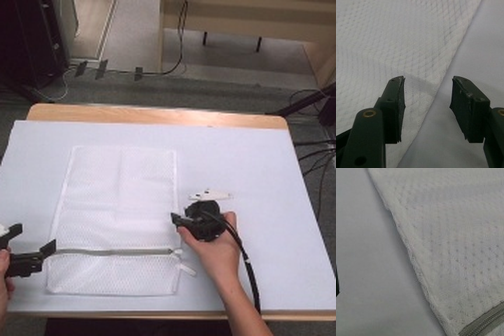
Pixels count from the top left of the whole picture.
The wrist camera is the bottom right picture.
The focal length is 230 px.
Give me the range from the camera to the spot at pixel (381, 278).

~15.9 cm

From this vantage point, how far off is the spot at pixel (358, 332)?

~13.7 cm

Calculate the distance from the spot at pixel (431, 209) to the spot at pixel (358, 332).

~11.6 cm

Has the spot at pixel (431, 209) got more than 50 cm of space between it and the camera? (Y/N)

N

